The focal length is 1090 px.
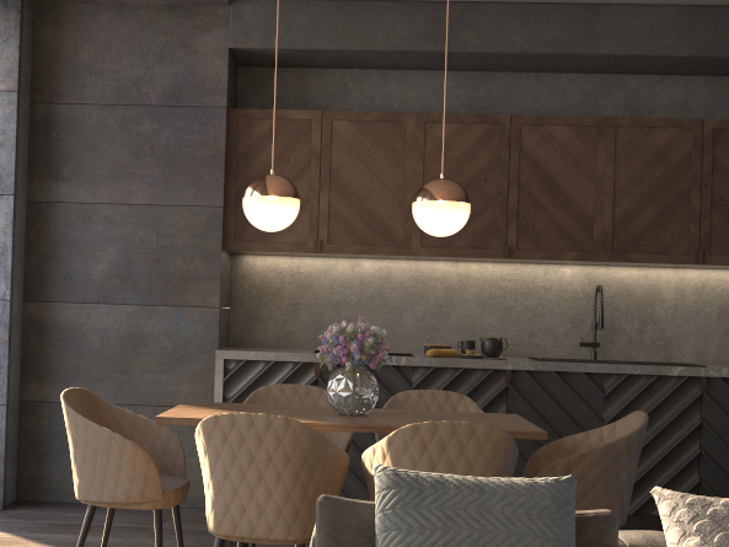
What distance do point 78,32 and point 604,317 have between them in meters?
3.68

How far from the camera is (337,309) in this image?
6.91m

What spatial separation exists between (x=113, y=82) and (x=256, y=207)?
249cm

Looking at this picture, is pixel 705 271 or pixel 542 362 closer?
pixel 542 362

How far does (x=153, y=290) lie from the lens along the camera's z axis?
21.1ft

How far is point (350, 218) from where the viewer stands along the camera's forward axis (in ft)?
21.6

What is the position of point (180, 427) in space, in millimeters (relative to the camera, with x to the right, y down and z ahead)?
(-1099, 916, 6389)

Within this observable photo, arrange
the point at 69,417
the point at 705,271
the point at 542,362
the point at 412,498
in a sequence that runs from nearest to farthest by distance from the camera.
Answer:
the point at 412,498
the point at 69,417
the point at 542,362
the point at 705,271

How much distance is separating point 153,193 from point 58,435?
5.12ft

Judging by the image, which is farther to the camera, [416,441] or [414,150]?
[414,150]

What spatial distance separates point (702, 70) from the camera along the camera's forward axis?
685 cm

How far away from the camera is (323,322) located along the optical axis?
691cm

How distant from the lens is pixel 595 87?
698 centimetres

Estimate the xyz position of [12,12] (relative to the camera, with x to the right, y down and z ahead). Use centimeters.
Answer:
(-201, -149, 615)

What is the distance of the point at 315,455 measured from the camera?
3662mm

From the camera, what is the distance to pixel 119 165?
6.45 meters

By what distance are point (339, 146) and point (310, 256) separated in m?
0.76

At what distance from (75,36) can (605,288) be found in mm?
3611

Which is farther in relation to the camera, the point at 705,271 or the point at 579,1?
the point at 705,271

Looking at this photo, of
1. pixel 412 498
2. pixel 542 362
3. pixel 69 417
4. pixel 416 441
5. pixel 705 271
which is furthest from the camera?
pixel 705 271

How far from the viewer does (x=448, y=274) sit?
6.93 meters

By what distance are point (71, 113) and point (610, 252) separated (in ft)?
10.9

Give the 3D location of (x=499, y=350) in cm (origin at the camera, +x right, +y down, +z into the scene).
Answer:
(82, 47, 665)
